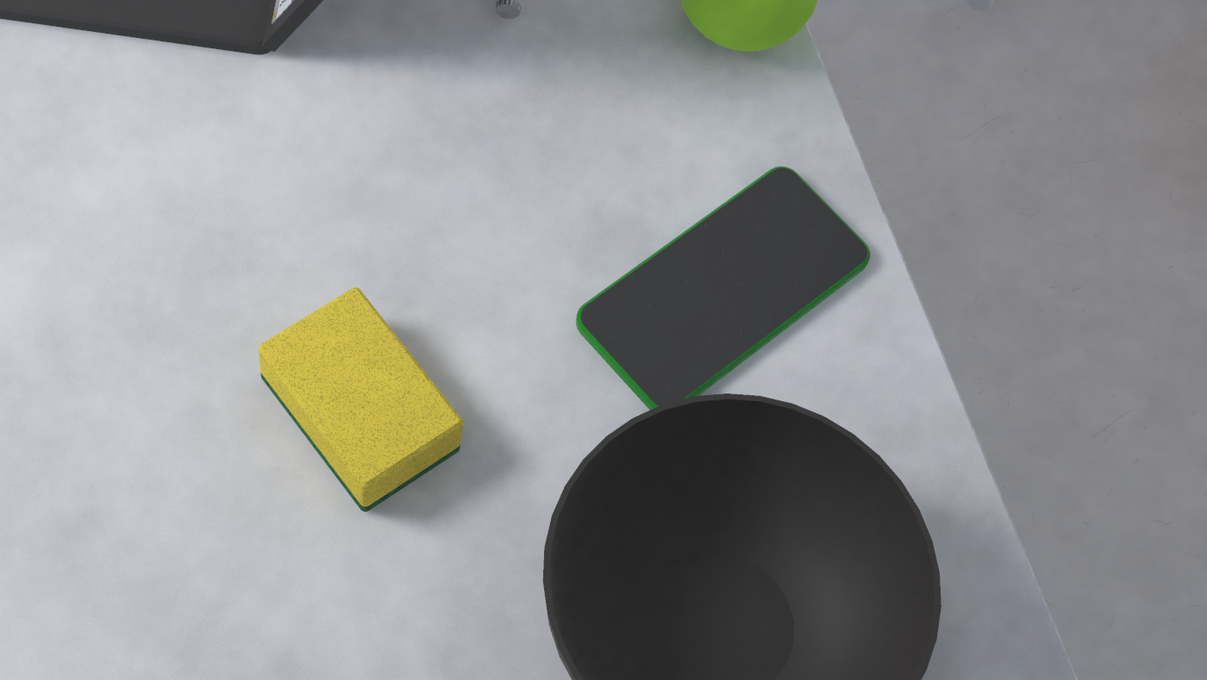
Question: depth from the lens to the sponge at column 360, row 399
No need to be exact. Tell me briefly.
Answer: About 1038 millimetres from the camera.

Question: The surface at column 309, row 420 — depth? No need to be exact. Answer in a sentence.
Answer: The surface at column 309, row 420 sits about 1038 millimetres away.

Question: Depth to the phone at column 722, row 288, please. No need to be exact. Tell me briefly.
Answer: Close to 1120 millimetres.

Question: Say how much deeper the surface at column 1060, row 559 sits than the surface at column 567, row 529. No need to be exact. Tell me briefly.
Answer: Roughly 974 millimetres farther from the camera.

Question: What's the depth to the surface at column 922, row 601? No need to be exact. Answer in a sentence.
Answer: I'd say 998 millimetres.

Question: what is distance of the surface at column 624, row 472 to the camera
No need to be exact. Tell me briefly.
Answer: Approximately 1029 millimetres.

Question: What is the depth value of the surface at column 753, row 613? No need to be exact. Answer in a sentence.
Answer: It's 1046 millimetres away.

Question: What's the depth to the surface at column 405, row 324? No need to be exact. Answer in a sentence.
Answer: The surface at column 405, row 324 sits about 1099 millimetres away.

